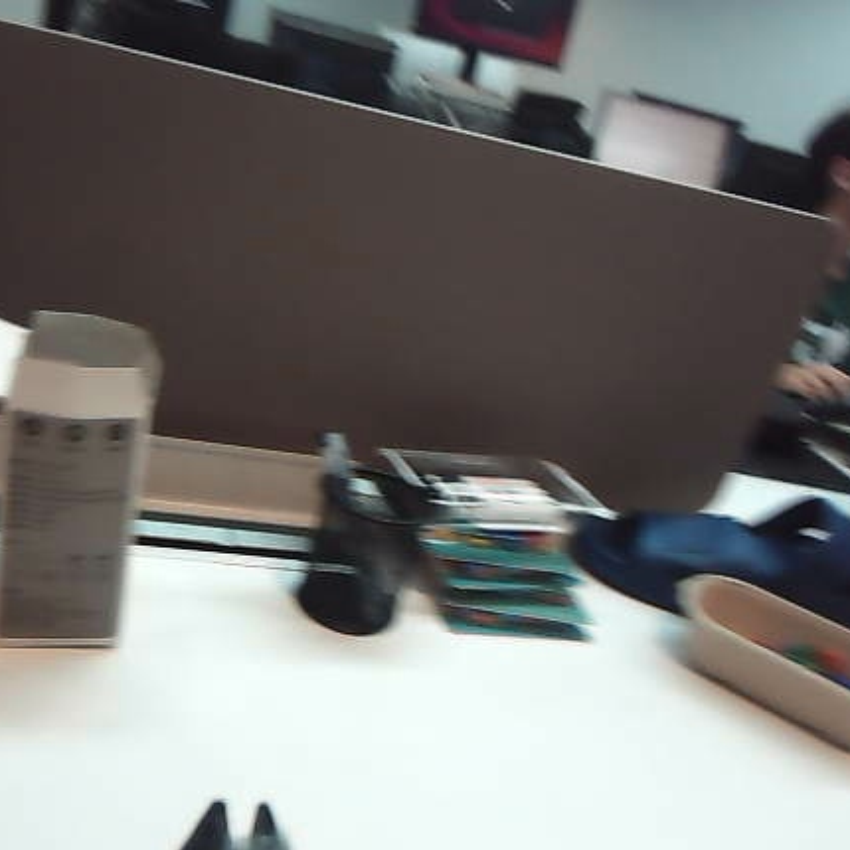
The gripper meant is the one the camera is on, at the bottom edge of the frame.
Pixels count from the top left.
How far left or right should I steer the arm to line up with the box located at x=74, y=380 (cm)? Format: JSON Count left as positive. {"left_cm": 13.3}
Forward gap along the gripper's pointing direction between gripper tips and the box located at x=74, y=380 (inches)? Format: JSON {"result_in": 15.4}
